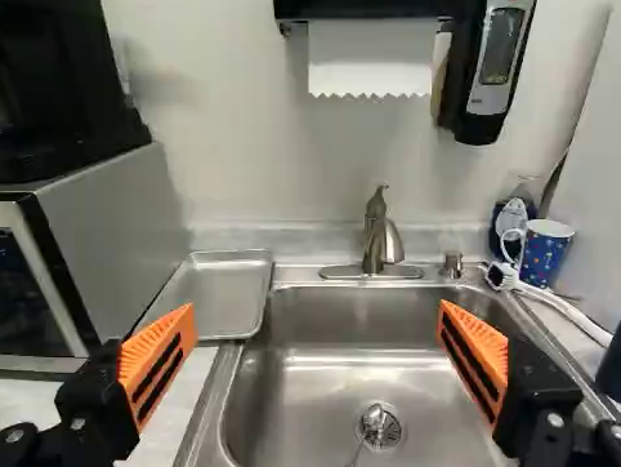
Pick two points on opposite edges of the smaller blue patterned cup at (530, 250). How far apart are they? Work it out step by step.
Real size ≈ 14.0 cm
Edges: (519, 278), (544, 220)
Size in the image = √((544 − 519)² + (278 − 220)²) = 63 px
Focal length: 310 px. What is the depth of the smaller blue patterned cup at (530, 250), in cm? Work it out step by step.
Distance from the camera = focal length × real size / size in the image = 310 × 14.0 / 63 = 68.9 cm
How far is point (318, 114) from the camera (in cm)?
69.7
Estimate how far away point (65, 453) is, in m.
0.09
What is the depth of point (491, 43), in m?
0.55
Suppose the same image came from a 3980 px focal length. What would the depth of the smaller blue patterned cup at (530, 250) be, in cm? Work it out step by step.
Distance from the camera = focal length × real size / size in the image = 3980 × 14.0 / 63 = 884.4 cm
